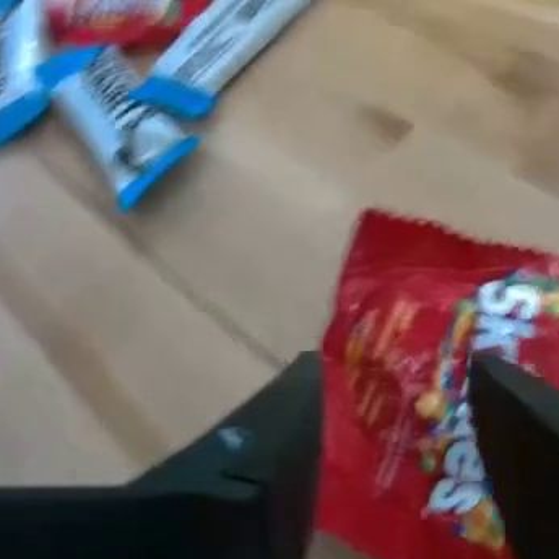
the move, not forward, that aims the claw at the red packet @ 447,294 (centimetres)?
1.3 cm right / 0.6 cm up

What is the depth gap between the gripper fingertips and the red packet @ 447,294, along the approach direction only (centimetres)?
3.2 cm

